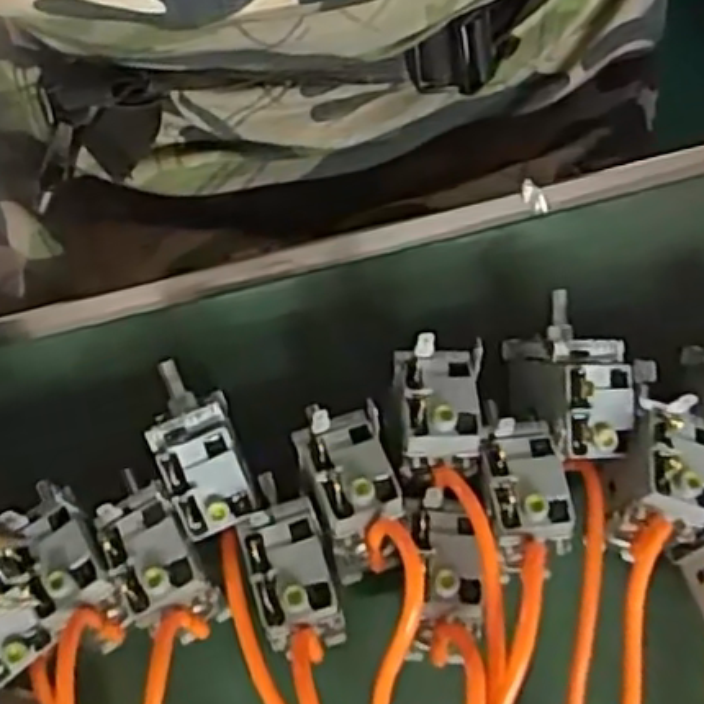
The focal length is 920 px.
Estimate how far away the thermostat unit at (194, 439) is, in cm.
29.5
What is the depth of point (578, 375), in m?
0.294
